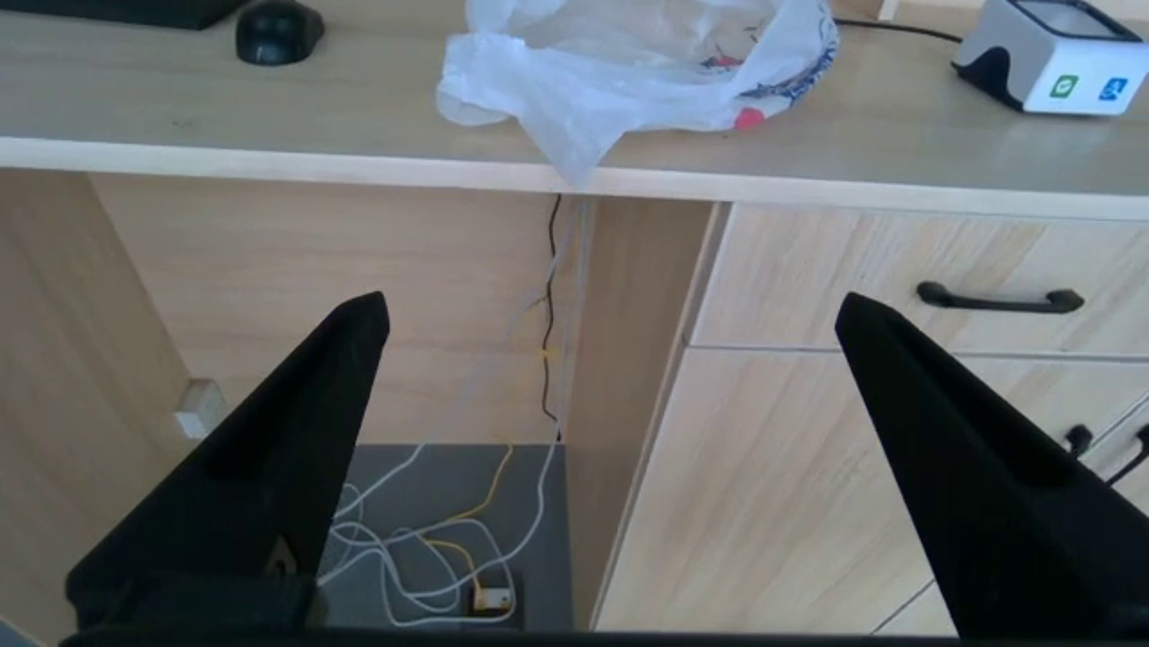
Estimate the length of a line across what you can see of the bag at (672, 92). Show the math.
Physical span ≈ 21.5 cm
Edge pixels: (437, 92), (805, 92)
Apparent span = 805 − 437 = 368 px
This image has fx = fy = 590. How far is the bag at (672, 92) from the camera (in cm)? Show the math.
Depth = focal length × physical span / apparent span = 590 × 21.5 / 368 = 34.5 cm
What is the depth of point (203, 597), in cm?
6.4
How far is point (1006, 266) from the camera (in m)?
0.385
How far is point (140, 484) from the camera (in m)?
0.938
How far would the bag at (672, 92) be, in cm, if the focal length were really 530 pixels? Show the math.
Depth = focal length × physical span / apparent span = 530 × 21.5 / 368 = 31.0 cm
